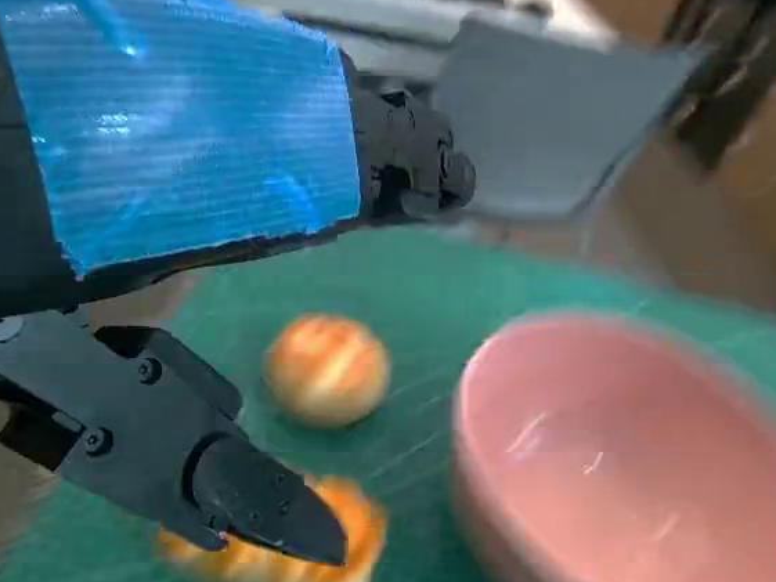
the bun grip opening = 0.082 m.
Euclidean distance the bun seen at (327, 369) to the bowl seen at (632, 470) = 0.203 m.
